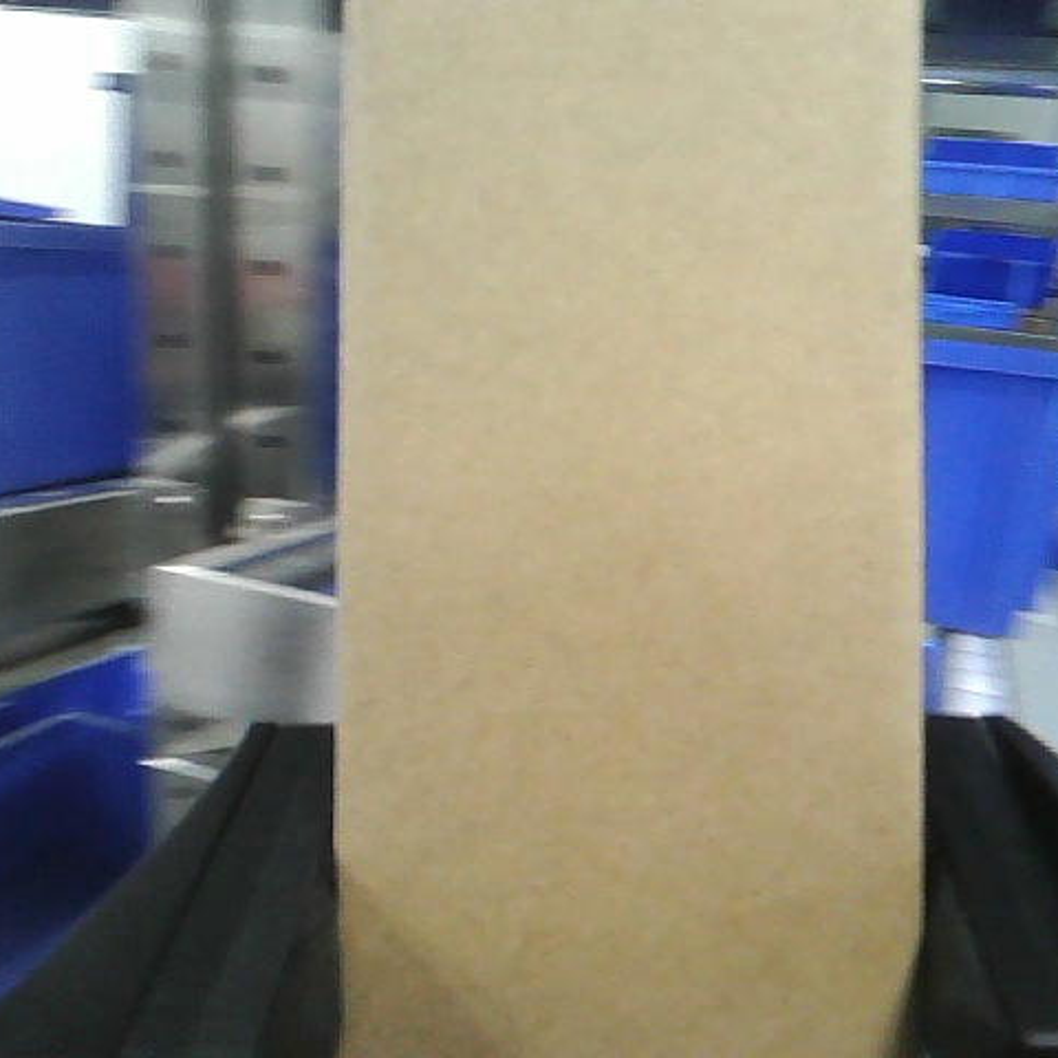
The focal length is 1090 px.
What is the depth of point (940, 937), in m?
0.086
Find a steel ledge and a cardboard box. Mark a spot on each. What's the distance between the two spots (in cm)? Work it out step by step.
Steel ledge: at (42, 574), depth ≈ 61.0 cm
Cardboard box: at (635, 488), depth ≈ 8.9 cm
Difference across the image ≈ 32.2 cm
Depth difference = 61.0 - 8.9 = 52.1 cm
Total distance = sqrt(difference across the image^2 + depth difference^2) = sqrt(32.2^2 + 52.1^2) = 61.2 cm
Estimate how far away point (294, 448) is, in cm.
66.9
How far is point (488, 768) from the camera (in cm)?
9.0
